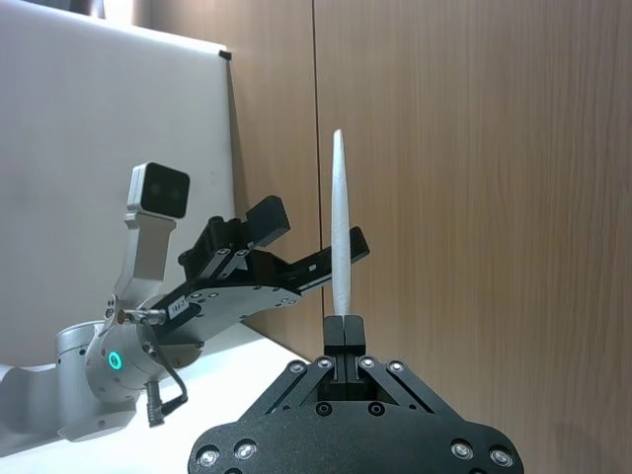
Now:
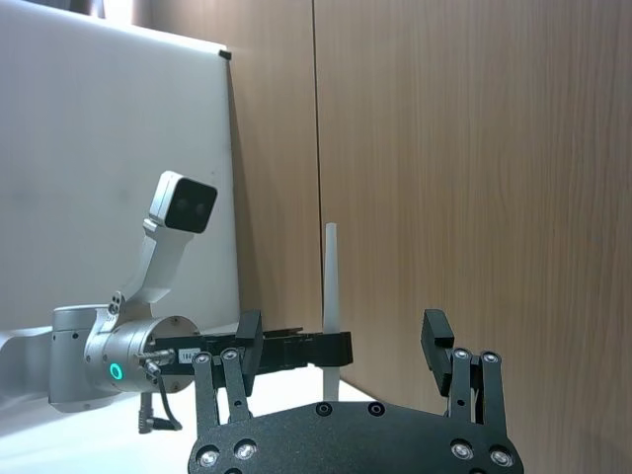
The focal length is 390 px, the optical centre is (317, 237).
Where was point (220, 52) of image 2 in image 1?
[220, 53]
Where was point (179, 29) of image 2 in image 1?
[178, 29]
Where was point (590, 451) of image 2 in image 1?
[590, 451]
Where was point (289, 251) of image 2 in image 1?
[289, 251]
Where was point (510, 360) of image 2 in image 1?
[510, 359]
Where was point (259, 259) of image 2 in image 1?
hidden
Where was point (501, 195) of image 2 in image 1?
[501, 195]
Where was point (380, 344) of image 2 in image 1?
[380, 344]
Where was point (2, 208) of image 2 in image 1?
[1, 209]
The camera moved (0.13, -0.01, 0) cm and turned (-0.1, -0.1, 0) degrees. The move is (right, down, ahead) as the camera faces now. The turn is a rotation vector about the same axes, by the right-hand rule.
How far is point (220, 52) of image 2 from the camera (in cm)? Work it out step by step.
Match in image 1: (220, 53)
Lens distortion: small
With the camera's turn undone = (220, 53) rotated by (0.1, 0.1, 0) degrees = (221, 52)
Disparity in x = 221 − 220 = 1 px, too small to triangulate
Estimated depth ≈ 90.7 cm
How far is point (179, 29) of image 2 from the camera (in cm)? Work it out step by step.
Match in image 1: (178, 29)
Lens distortion: small
With the camera's turn undone = (178, 29) rotated by (0.1, 0.1, 0) degrees = (179, 28)
Disparity in y = 28 − 29 = -1 px, too small to triangulate
Estimated depth ≈ 116.7 cm
